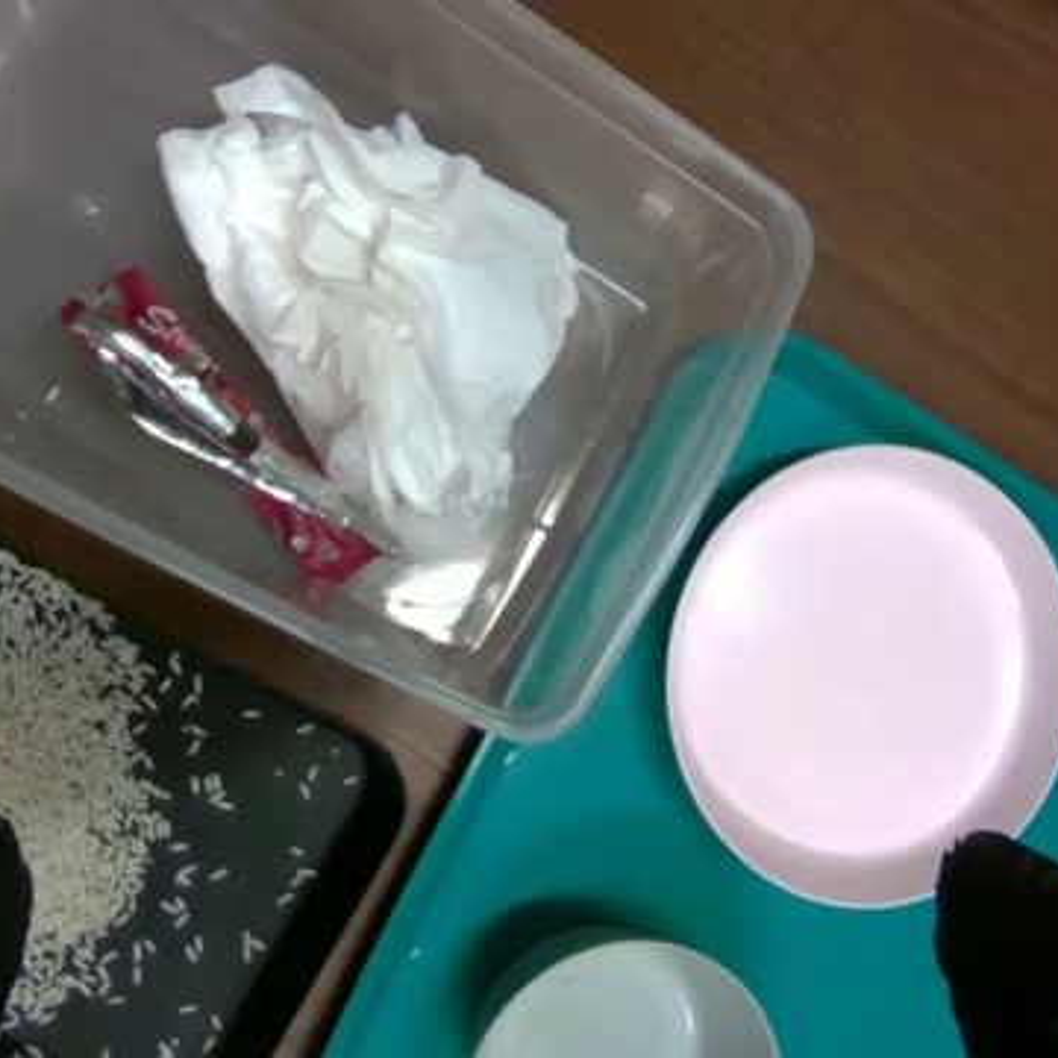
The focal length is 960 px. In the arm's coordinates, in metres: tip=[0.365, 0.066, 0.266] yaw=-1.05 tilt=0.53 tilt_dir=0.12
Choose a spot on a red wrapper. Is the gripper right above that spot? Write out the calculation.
Red wrapper: pixel (330, 553)
Spot straight below the gripper: (346, 668)
Error right in the picture ≈ 0.001 m
Error up in the picture ≈ 0.032 m
Picture right, in the arm's axes = (cos(yaw), sin(yaw)) = (cos(-1.05), sin(-1.05)) = (0.498, -0.867)
Picture up, in the arm's axes = (-sin(yaw), cos(yaw)) = (0.867, 0.498)
Move = error right · picture right + error up · picture up = 0.001 · (0.498, -0.867) + 0.032 · (0.867, 0.498) = (0.028, 0.015) m
Target = tip + move = (0.365, 0.066) + (0.028, 0.015) = (0.393, 0.081) m
Length of the move = √(0.028² + 0.015²) = 0.032 m
Lined up (within 0.02 m)? 0.032 ≥ 0.02, so no
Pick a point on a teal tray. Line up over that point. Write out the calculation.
Teal tray: pixel (574, 839)
Spot straight below the gripper: (346, 668)
Error right in the picture ≈ 0.098 m
Error up in the picture ≈ -0.080 m
Picture right, in the arm's axes = (cos(yaw), sin(yaw)) = (cos(-1.05), sin(-1.05)) = (0.498, -0.867)
Picture up, in the arm's axes = (-sin(yaw), cos(yaw)) = (0.867, 0.498)
Move = error right · picture right + error up · picture up = 0.098 · (0.498, -0.867) + (-0.080) · (0.867, 0.498) = (-0.021, -0.125) m
Target = tip + move = (0.365, 0.066) + (-0.021, -0.125) = (0.344, -0.059) m
Length of the move = √((-0.021)² + (-0.125)²) = 0.127 m
Lined up before moving (within 0.02 m)? 0.127 ≥ 0.02, so no
